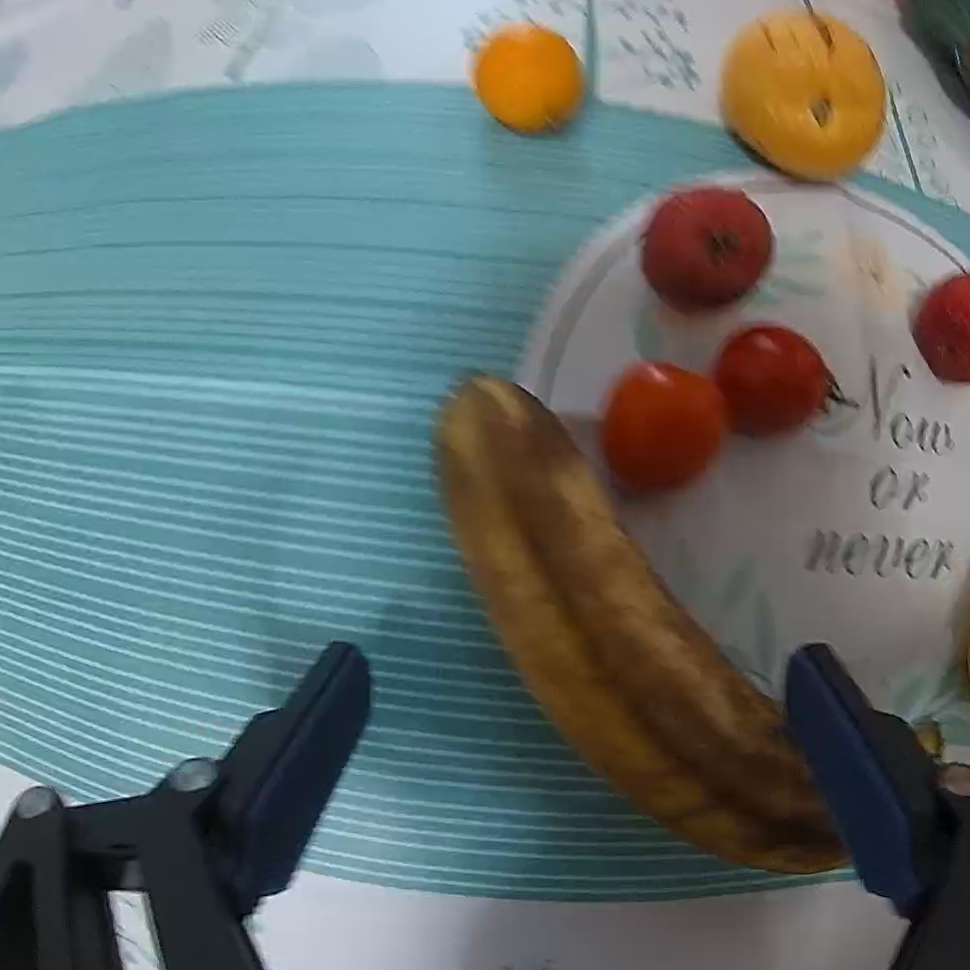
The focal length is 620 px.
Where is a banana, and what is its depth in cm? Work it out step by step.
Pixel: (621, 667)
Edges: (542, 706), (678, 603)
Size in pixels = √((678 - 542)² + (706 - 603)²) = 171 px
Real size ≈ 3.1 cm
Depth = focal length · real size / size in pixels = 620 · 3.1 / 171 = 11.2 cm
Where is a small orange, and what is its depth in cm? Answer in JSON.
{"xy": [526, 70], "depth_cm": 14.0}
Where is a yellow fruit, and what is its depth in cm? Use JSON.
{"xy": [804, 84], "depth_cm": 13.3}
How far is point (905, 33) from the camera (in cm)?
21.0
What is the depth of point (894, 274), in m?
0.171
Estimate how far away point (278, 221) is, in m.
0.146
